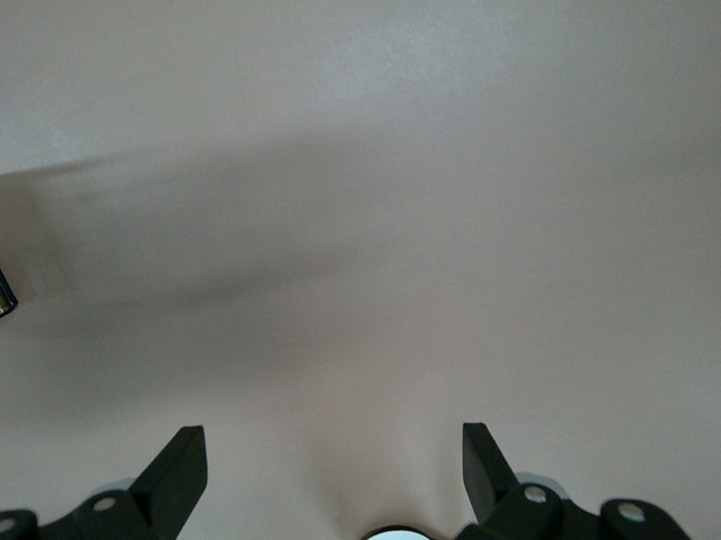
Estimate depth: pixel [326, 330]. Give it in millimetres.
~582 mm.

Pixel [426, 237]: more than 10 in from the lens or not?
Yes.

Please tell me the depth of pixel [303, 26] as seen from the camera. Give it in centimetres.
~45.3 cm.

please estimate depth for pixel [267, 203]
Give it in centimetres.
~51.8 cm.

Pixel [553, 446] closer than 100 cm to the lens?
Yes.

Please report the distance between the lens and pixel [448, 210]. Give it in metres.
~0.530 m.

